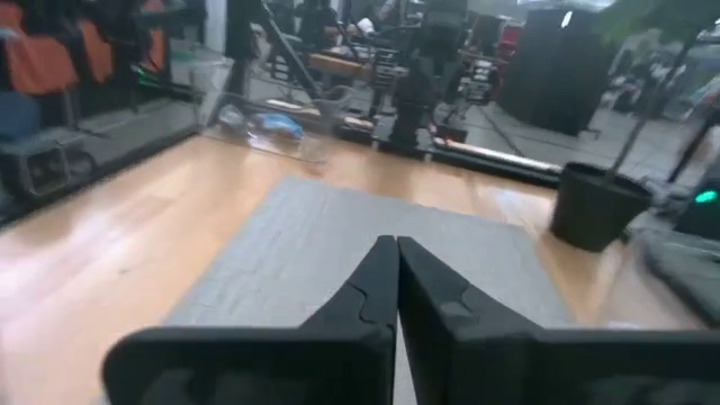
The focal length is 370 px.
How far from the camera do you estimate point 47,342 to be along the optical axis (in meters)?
0.238

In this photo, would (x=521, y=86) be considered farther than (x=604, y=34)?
Yes

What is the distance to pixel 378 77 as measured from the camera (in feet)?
1.826

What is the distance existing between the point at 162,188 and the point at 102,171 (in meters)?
0.075

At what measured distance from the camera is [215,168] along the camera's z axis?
0.515 m

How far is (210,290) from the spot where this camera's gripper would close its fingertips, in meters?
0.247

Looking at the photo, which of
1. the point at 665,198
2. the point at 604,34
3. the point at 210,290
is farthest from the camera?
the point at 665,198

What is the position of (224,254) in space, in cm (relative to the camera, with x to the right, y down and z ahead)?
(-13.1, 5.3, 35.2)

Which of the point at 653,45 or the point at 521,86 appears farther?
the point at 521,86

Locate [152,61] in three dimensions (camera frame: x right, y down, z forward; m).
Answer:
(-0.438, -0.294, 0.767)

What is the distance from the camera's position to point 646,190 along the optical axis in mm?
504

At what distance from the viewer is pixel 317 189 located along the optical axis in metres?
0.518

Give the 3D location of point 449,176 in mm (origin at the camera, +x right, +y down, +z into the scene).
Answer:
(168, -45, 683)

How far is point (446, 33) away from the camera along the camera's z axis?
0.521m

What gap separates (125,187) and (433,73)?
431mm

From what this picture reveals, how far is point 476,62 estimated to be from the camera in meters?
0.552

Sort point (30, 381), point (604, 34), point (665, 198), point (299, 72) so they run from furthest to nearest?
1. point (665, 198)
2. point (299, 72)
3. point (604, 34)
4. point (30, 381)

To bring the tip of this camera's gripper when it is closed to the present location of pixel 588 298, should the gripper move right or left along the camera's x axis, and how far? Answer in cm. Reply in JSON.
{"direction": "right", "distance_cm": 24.7}

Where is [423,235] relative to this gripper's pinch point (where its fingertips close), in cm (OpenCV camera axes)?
(7.0, 2.6, 34.9)

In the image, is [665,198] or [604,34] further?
[665,198]

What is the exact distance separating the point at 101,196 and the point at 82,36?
373 millimetres

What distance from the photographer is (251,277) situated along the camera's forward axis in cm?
33.0

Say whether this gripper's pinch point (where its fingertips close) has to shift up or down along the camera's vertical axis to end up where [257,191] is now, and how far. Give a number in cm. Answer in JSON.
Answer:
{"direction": "up", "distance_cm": 3.0}

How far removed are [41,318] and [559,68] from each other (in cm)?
490.5

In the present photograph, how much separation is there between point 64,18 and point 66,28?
14mm

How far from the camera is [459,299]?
70 millimetres

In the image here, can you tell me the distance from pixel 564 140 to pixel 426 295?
190.22 inches
